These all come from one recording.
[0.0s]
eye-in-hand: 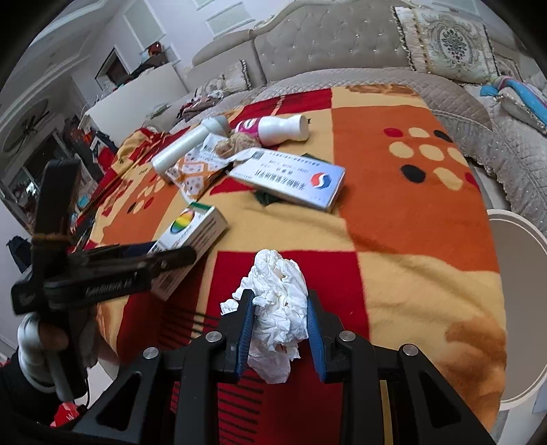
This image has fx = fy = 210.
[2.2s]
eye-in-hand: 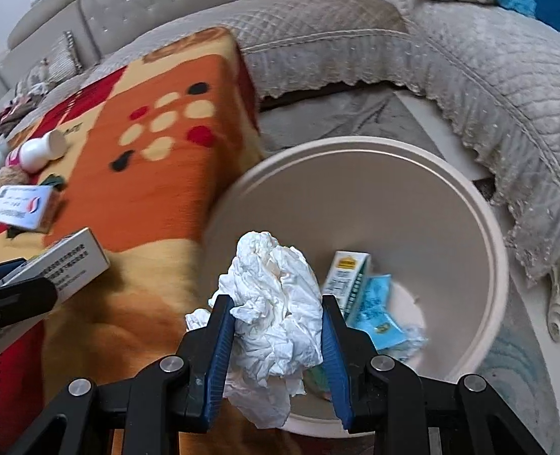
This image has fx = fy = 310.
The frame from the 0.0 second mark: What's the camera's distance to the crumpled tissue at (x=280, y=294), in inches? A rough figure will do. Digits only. 5
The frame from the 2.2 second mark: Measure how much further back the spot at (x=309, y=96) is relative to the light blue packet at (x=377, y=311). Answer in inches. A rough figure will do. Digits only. 29
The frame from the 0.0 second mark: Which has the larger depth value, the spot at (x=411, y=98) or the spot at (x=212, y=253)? spot at (x=411, y=98)
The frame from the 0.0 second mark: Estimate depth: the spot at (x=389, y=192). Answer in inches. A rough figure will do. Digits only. 7
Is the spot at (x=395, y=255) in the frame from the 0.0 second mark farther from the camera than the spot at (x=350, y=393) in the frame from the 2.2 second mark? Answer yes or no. Yes.
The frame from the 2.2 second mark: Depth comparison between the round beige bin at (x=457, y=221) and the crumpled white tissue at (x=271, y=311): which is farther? round beige bin
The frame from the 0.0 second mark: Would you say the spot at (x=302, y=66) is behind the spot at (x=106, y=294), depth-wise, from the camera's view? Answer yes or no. Yes.
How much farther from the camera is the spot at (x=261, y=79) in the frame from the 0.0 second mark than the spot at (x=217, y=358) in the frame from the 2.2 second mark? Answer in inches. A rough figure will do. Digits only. 50
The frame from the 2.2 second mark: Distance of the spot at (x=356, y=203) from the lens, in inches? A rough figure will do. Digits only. 14
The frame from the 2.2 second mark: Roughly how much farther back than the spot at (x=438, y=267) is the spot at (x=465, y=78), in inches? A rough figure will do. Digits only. 12
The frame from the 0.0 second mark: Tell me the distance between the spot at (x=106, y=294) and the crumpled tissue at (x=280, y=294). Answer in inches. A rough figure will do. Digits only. 4
